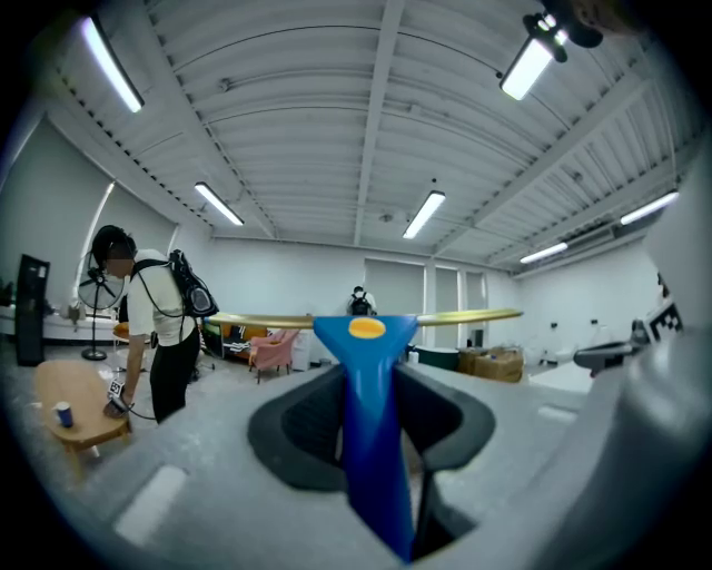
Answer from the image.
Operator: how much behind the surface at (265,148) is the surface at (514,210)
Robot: 2.0 feet
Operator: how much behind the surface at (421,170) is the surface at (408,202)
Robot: 2.0 feet
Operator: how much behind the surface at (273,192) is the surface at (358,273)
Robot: 5.1 feet
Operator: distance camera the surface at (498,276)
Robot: 13.9 feet
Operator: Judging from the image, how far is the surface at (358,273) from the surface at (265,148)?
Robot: 9.4 feet
